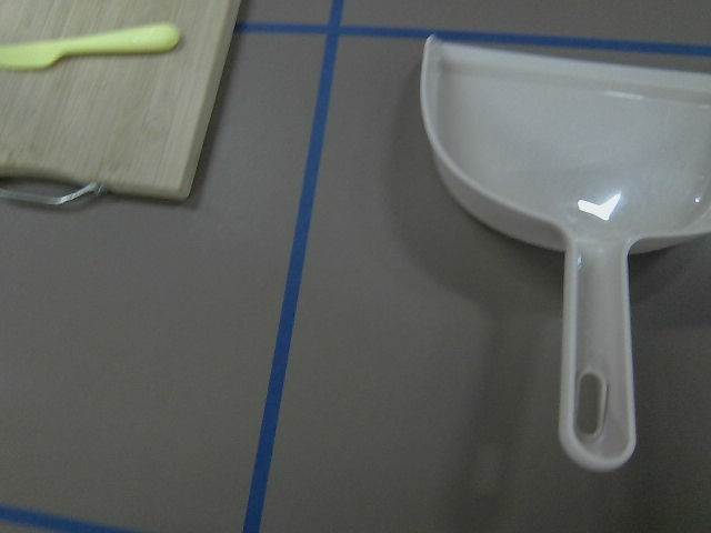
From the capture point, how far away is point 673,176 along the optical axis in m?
0.354

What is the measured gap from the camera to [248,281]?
0.363 meters

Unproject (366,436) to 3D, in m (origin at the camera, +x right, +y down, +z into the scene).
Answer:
(0.006, 0.106, 0.328)

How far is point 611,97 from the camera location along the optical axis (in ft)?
1.232

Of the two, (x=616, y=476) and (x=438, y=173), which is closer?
(x=616, y=476)

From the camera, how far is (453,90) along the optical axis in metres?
0.389

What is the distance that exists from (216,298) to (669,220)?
0.313 meters

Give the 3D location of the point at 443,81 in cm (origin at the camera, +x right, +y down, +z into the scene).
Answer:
(6.7, -14.3, 39.2)

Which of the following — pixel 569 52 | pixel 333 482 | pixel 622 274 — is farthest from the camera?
pixel 569 52

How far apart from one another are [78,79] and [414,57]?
26.6 centimetres

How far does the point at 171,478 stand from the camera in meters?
0.332

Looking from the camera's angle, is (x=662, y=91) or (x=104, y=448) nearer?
(x=104, y=448)

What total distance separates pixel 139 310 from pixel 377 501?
0.677 feet

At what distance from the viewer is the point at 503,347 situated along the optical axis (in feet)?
1.098

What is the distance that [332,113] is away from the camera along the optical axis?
394 mm

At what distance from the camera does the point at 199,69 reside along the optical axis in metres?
0.399

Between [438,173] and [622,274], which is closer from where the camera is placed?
[622,274]

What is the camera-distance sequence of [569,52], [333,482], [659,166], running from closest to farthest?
[333,482] → [659,166] → [569,52]

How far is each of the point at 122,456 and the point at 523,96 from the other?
37.7 centimetres

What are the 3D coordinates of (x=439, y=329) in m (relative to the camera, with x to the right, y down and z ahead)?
(0.055, 0.040, 0.342)

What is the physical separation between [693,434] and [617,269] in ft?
0.372

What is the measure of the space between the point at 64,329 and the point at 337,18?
31.6cm

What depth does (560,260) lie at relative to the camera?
0.347 meters
